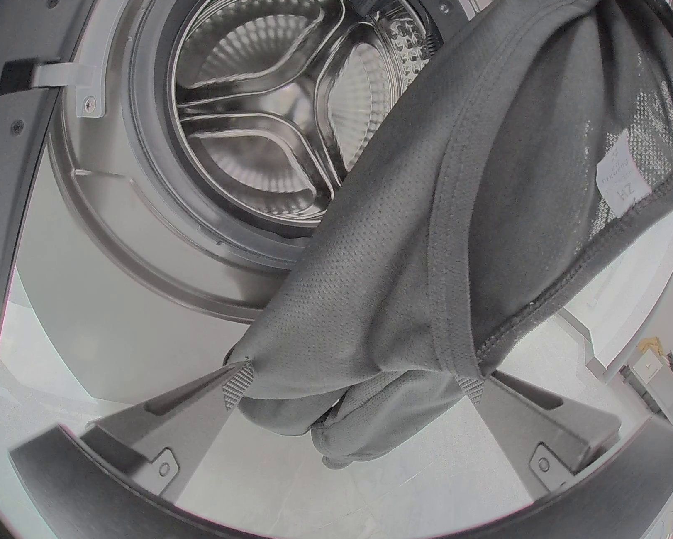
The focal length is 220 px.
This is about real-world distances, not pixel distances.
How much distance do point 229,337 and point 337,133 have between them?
427mm

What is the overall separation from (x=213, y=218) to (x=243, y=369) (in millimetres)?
118

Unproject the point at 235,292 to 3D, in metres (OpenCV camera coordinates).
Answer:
(-0.098, 0.023, 0.199)

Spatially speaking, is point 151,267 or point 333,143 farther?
point 333,143

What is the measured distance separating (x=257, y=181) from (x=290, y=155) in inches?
3.35

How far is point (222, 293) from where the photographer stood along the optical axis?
0.194 metres

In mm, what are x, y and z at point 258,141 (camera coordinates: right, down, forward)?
(-155, -245, 365)

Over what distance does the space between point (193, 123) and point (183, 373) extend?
16.15 inches

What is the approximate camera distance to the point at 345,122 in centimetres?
40.0

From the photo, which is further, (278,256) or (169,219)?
(278,256)

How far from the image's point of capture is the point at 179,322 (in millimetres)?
184

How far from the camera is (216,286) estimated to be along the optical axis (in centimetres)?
18.8

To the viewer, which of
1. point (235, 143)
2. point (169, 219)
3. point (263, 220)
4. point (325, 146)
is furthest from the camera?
point (325, 146)

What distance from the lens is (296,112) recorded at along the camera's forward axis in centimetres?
34.7

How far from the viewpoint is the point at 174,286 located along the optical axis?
16.8 centimetres

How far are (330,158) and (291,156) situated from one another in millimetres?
88

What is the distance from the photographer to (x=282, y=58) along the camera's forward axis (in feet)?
0.911

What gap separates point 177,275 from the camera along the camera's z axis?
0.166 metres

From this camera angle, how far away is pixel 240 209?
0.686ft

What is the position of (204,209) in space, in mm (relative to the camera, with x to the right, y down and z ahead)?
(-102, -45, 148)

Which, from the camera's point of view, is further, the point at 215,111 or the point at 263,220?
the point at 215,111

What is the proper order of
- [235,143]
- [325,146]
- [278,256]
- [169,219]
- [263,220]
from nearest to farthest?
1. [169,219]
2. [278,256]
3. [263,220]
4. [235,143]
5. [325,146]

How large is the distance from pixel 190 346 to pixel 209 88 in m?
0.414
